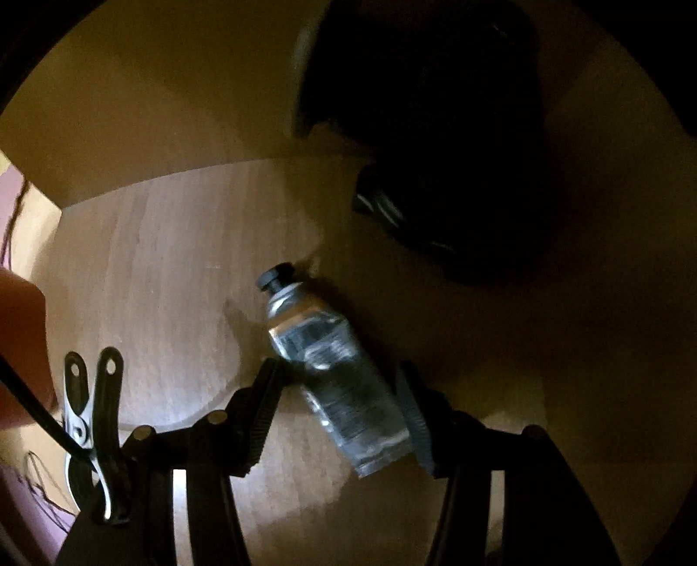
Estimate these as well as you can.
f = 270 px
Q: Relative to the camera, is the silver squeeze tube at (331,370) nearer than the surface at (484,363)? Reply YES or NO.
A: YES
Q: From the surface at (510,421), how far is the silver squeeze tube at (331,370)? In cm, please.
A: They're about 11.4 cm apart.
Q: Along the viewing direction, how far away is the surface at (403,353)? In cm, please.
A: Depth: 12.3 cm.
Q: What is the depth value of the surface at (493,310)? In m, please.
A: 0.132 m.
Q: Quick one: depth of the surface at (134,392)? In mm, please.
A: Estimated at 104 mm.
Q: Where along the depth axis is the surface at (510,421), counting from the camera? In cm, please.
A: Roughly 11.9 cm from the viewpoint.
